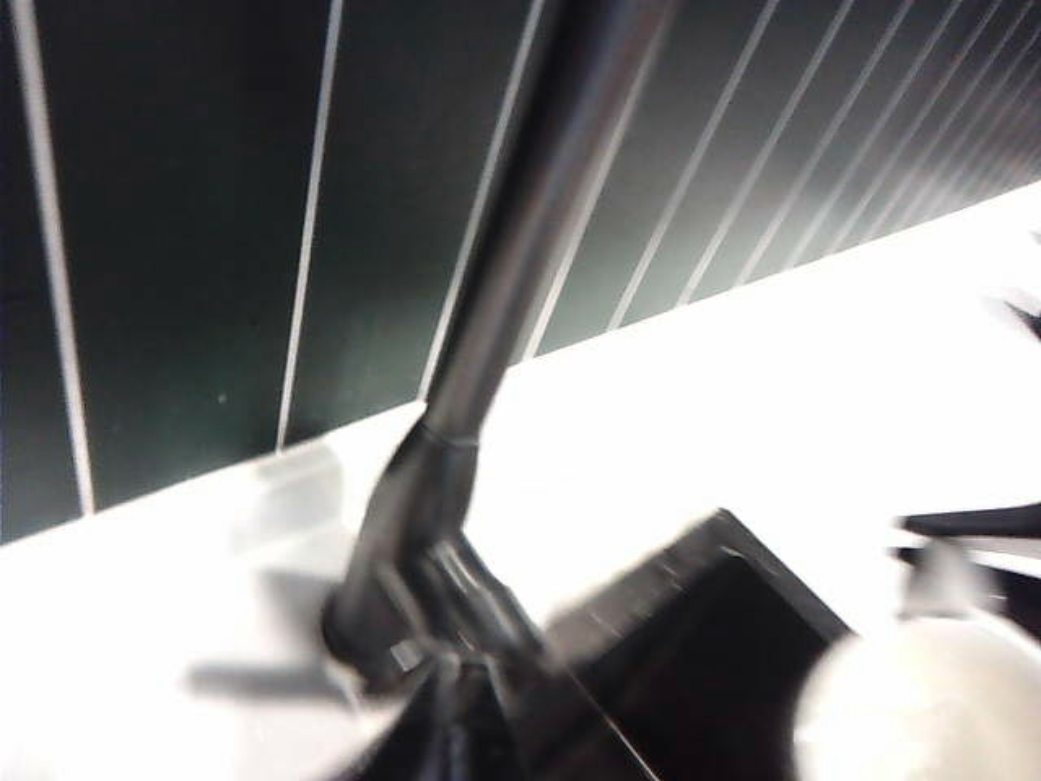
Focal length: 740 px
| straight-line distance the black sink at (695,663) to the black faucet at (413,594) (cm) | 29 |
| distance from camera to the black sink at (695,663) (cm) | 49 |
